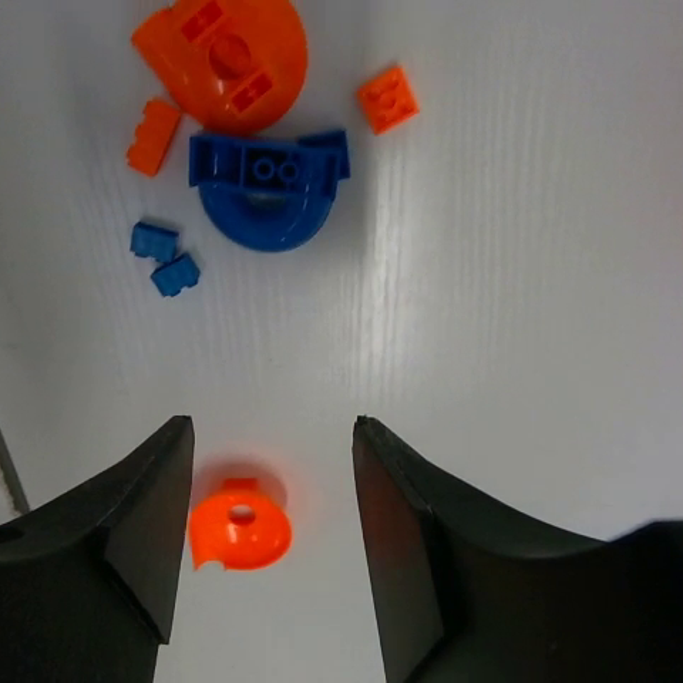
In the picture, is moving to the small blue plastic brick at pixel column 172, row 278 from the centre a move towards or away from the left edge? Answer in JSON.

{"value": "towards"}

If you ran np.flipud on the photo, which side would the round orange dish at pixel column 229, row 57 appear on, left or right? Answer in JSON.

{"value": "left"}

